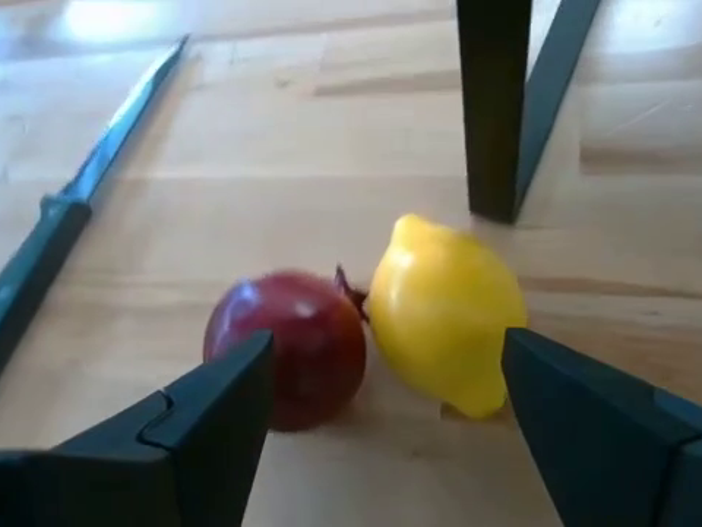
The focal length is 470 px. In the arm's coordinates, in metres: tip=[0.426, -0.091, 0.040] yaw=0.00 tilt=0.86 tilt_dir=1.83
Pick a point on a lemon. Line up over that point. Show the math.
Lemon: at (445, 316)
Going straight down, the gripper lands at: (414, 366)
Error right in the image ≈ 0.010 m
Error up in the image ≈ 0.011 m
Image right, in the arm's axes = (cos(yaw), sin(yaw)) = (cos(0.00), sin(0.00)) = (1.000, 0.000)
Image up, in the arm's axes = (-sin(yaw), cos(yaw)) = (0.000, 1.000)
Move = error right × image right + error up × image up = 0.010 × (1.000, 0.000) + 0.011 × (0.000, 1.000) = (0.010, 0.011) m
New position = tip + move = (0.426, -0.091) + (0.010, 0.011) = (0.436, -0.080) m
Length of the move = √(0.010² + 0.011²) = 0.015 m
Lined up already (within 0.02 m)? 0.015 < 0.02, so yes
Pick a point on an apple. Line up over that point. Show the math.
Apple: at (288, 349)
Going straight down, the gripper lands at: (414, 366)
Error right in the image ≈ -0.031 m
Error up in the image ≈ 0.004 m
Image right, in the arm's axes = (cos(yaw), sin(yaw)) = (cos(0.00), sin(0.00)) = (1.000, 0.000)
Image up, in the arm's axes = (-sin(yaw), cos(yaw)) = (0.000, 1.000)
Move = error right × image right + error up × image up = -0.031 × (1.000, 0.000) + 0.004 × (0.000, 1.000) = (-0.031, 0.004) m
New position = tip + move = (0.426, -0.091) + (-0.031, 0.004) = (0.395, -0.087) m
Length of the move = √((-0.031)² + 0.004²) = 0.031 m
Lined up already (within 0.02 m)? 0.031 ≥ 0.02, so no
